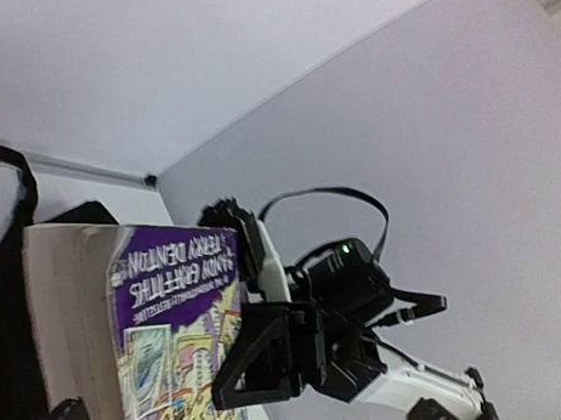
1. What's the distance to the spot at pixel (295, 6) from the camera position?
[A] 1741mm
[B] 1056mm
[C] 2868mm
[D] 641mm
D
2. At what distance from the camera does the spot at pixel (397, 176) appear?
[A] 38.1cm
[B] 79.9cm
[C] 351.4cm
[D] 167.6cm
B
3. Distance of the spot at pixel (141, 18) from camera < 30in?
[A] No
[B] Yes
B
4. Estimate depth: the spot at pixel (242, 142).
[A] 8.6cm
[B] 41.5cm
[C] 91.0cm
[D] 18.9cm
C
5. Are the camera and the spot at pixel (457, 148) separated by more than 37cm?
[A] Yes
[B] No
A
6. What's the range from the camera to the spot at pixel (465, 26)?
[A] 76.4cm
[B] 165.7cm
A
